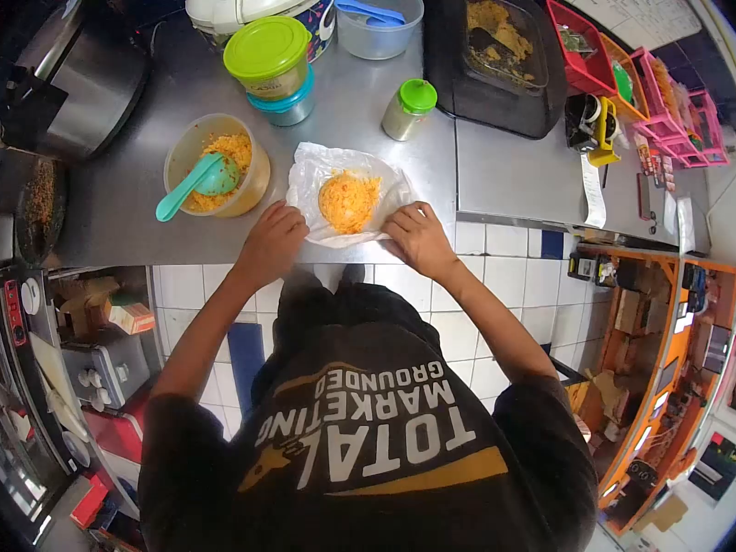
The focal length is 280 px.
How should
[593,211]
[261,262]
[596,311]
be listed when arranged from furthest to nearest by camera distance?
1. [596,311]
2. [593,211]
3. [261,262]

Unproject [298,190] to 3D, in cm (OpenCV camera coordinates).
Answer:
(-12.5, -15.3, 48.1)

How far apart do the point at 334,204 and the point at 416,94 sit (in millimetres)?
226

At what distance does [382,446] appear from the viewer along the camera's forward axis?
0.753 ft

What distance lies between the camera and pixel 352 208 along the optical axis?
1.556 ft

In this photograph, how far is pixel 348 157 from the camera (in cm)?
47.7

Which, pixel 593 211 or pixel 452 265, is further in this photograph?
pixel 593 211

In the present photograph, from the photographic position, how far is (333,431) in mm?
236

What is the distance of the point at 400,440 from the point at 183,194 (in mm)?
425

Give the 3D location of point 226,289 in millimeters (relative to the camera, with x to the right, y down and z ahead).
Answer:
(-211, 20, 388)

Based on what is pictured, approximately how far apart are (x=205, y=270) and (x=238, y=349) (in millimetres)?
419

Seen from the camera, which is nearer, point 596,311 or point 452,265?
point 452,265

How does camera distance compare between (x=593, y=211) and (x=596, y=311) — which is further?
(x=596, y=311)

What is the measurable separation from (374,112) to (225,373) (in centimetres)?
133.4

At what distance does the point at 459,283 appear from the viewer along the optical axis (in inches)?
17.25

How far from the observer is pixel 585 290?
1.417 meters

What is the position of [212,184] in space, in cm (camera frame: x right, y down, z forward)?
(-26.4, -15.5, 41.3)

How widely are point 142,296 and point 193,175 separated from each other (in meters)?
1.057

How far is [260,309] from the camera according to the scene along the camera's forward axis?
4.110ft

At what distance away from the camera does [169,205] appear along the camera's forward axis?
328mm

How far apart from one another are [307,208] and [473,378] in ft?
4.449

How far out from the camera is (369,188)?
500 mm

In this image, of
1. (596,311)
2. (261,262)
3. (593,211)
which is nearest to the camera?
(261,262)
